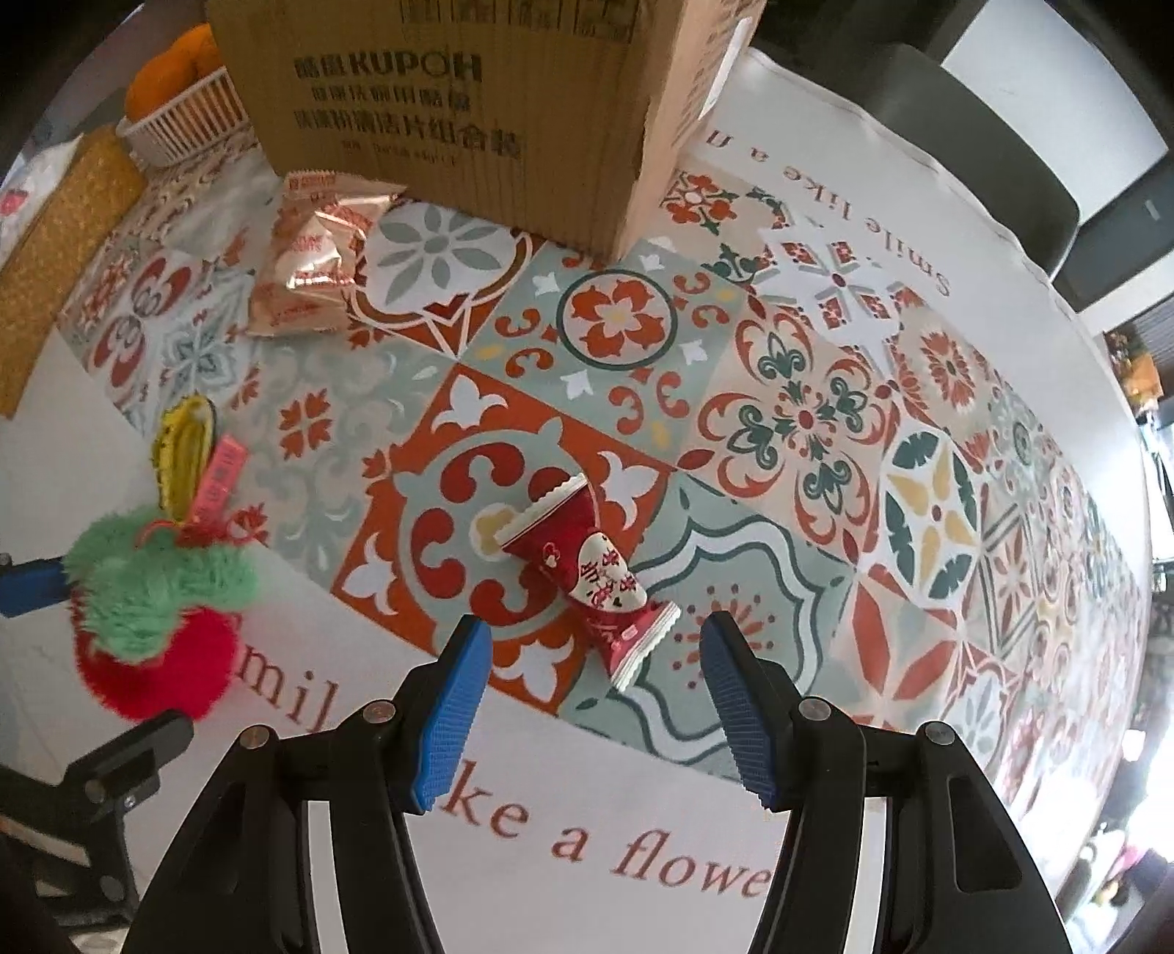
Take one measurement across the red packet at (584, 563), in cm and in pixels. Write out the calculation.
Physical size ≈ 6.2 cm
Edge pixels: (535, 502), (653, 647)
Apparent size = sqrt((653 - 535)^2 + (647 - 502)^2) = 187 px
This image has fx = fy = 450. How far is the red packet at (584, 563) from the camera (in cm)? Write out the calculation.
Depth = focal length * physical size / apparent size = 450 * 6.2 / 187 = 14.9 cm
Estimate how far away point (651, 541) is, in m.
0.16
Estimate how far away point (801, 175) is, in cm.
21.6
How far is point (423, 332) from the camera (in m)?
0.16
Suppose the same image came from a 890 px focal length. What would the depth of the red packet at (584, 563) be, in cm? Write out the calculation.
Depth = focal length * physical size / apparent size = 890 * 6.2 / 187 = 29.5 cm
